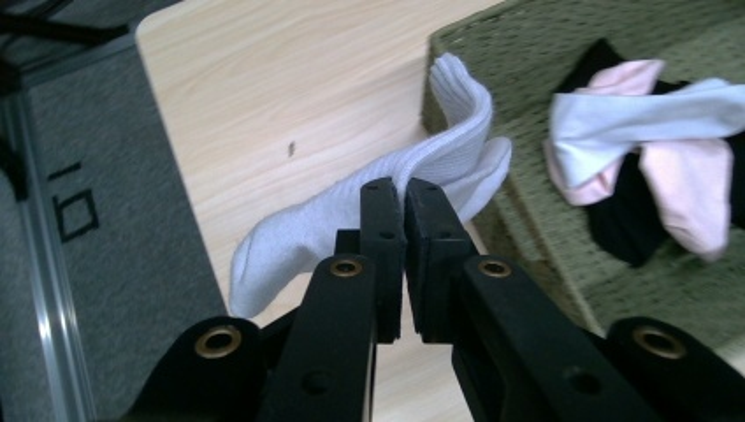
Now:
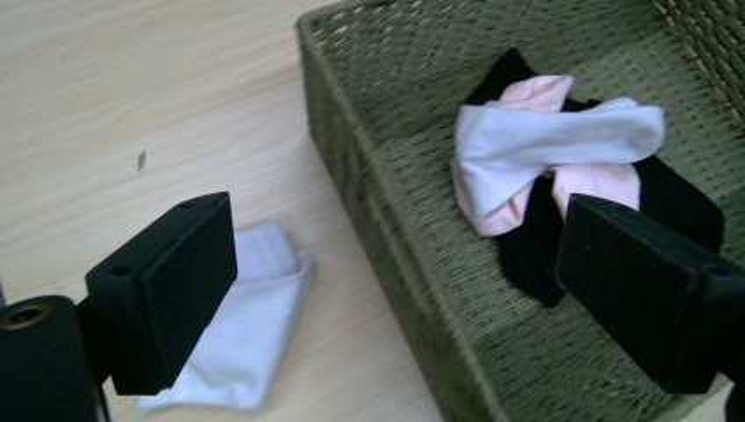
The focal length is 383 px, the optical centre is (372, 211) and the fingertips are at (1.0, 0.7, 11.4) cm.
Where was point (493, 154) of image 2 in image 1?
[584, 134]
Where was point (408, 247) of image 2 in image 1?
[521, 207]
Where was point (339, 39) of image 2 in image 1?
[458, 47]
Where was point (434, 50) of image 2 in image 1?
[531, 47]
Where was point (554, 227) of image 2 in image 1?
[641, 197]
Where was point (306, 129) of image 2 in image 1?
[418, 119]
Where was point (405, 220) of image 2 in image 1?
[520, 185]
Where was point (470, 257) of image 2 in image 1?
[561, 224]
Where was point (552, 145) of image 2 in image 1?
[641, 124]
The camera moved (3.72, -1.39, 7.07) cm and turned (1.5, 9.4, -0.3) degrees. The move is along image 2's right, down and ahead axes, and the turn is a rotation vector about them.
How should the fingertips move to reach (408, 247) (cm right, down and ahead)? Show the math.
In image 1: (521, 207)
Lens distortion: small
Without the rotation = (521, 207) rotated by (-1.5, -9.4, 0.3) degrees = (452, 218)
Parallax in x = 452 − 408 = 44 px
Pixels from centre = 452 − 372 = 80 px
Depth = (focal length × move right − pixels from centre × move ahead) / parallax = (383 × 3.72 − 80 × 7.07) / 44 = (1424.76 − 565.6) / 44 = 859.16 / 44 = 19.5 cm
Right of the camera = (x − centre x) × depth / focal length = (408 − 372) × 19.5 / 383 = 1.8 cm
Down from the camera = (y − centre y) × depth / focal length = (247 − 211) × 19.5 / 383 = 1.8 cm
Offset = (right, down, depth) − fingertips = (1.8, 1.8, 19.5) − (1.0, 0.7, 11.4) = (0.8, 1.1, 8.1) cm
Between the fingers? no
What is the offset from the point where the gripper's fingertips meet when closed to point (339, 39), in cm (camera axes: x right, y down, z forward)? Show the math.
In image 1: (458, 47)
Lens distortion: small
Without the rotation = (458, 47) rotated by (-1.5, -9.4, 0.3) degrees = (394, 63)
Parallax in x = 394 − 339 = 55 px
Pixels from centre = 394 − 372 = 22 px
Depth = (focal length × move right − pixels from centre × move ahead) / parallax = (383 × 3.72 − 22 × 7.07) / 55 = (1424.76 − 155.54) / 55 = 1269.22 / 55 = 23.1 cm
Right of the camera = (x − centre x) × depth / focal length = (339 − 372) × 23.1 / 383 = -2.0 cm
Down from the camera = (y − centre y) × depth / focal length = (39 − 211) × 23.1 / 383 = -10.4 cm
Offset = (right, down, depth) − fingertips = (-2.0, -10.4, 23.1) − (1.0, 0.7, 11.4) = (-3.0, -11.1, 11.7) cm
Between the fingers? no
